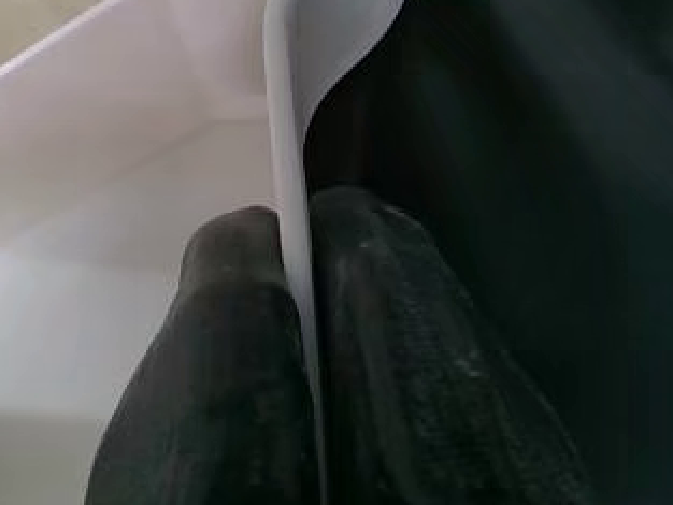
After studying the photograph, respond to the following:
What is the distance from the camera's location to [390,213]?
0.270 ft

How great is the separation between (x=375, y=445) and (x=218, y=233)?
3.0 cm

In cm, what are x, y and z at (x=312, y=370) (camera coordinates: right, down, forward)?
(-0.2, 1.0, 7.4)

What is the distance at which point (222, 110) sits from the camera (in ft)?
0.405

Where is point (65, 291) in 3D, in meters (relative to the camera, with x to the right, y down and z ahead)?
(-0.040, 0.006, 0.129)

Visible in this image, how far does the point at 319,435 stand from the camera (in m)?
0.070

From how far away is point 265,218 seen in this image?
0.086m

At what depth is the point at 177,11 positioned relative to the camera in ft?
0.336

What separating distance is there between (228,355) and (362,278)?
0.013 metres

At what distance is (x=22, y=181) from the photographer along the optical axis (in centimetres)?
12.0

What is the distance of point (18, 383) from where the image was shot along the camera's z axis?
128 mm

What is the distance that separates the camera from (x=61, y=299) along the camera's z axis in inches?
5.06

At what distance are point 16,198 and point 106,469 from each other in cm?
6.7

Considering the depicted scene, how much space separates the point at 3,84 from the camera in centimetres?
10.5

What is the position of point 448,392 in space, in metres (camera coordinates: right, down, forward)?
(0.008, 0.010, 0.063)
